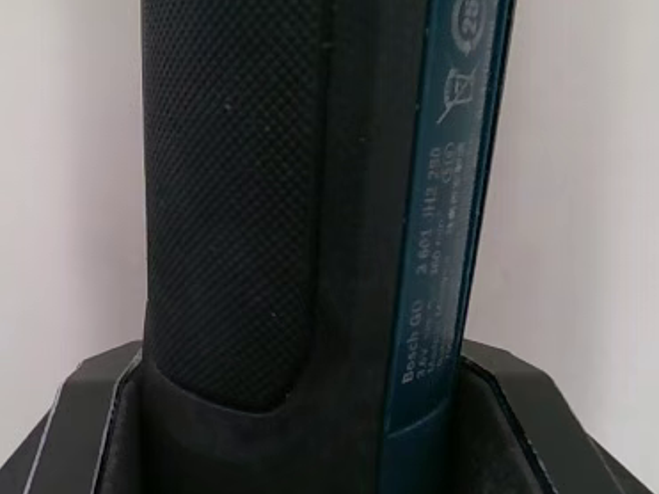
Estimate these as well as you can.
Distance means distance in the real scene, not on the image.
Compute the norm of the vector from the spot at column 64, row 386 to the spot at column 503, row 361. Reply in plain English. Answer: roughly 50 mm
What's the z-distance of the spot at column 599, row 315 from the camera? Reply in plain English. Answer: The camera is 122 mm from the spot at column 599, row 315.
What distance separates the spot at column 109, row 398 from the camera? Reply in plain English. Answer: It's about 72 mm away.
distance camera the spot at column 503, row 361
Reply in plain English. Answer: Around 82 mm.
What distance separates the spot at column 302, row 340 from the camera? Reply in plain English. Answer: Approximately 65 mm.
depth of the spot at column 208, row 304
Reply in plain English. Answer: The spot at column 208, row 304 sits about 67 mm away.
